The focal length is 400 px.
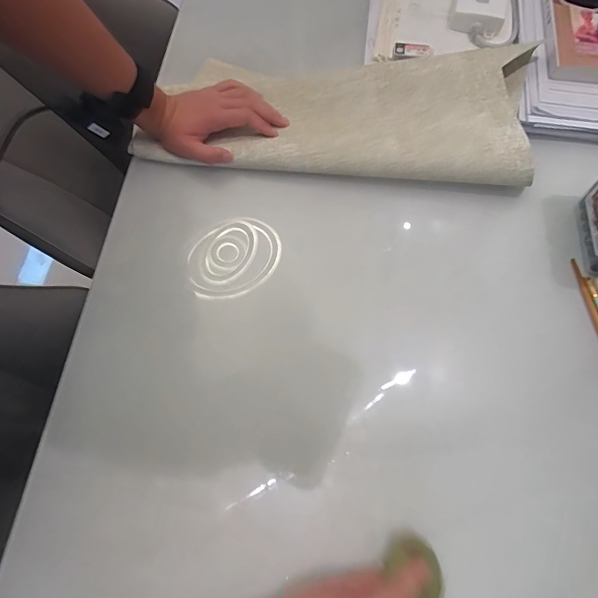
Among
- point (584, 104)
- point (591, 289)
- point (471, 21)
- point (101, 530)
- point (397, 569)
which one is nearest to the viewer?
point (397, 569)

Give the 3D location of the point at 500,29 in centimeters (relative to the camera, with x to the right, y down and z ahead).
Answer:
(30.0, -40.3, 56.1)

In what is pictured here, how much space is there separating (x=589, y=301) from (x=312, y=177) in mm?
370

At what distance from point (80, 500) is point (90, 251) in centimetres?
28.2

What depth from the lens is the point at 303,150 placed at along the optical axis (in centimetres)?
50.4

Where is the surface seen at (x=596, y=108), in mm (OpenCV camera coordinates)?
(398, -257, 510)

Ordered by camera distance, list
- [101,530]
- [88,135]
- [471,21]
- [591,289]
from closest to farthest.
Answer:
[101,530] → [591,289] → [471,21] → [88,135]

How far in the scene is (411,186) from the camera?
0.516 metres

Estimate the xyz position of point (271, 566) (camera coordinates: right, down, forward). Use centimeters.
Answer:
(-2.6, 25.4, 39.9)

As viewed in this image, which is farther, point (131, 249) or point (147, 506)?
point (131, 249)

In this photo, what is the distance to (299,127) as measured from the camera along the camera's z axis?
20.83 inches

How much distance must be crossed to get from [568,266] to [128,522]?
0.569m

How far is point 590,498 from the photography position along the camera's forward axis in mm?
421

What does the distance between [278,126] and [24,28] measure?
0.288 metres

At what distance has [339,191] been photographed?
0.530m

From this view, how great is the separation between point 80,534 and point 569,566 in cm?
49.0

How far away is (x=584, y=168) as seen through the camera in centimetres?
54.4

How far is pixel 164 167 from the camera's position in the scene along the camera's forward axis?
536 millimetres

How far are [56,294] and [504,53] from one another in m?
0.646

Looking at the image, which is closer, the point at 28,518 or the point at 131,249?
the point at 28,518

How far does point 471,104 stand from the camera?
0.498 meters

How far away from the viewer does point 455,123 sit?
19.20 inches

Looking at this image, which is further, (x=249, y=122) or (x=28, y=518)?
(x=249, y=122)
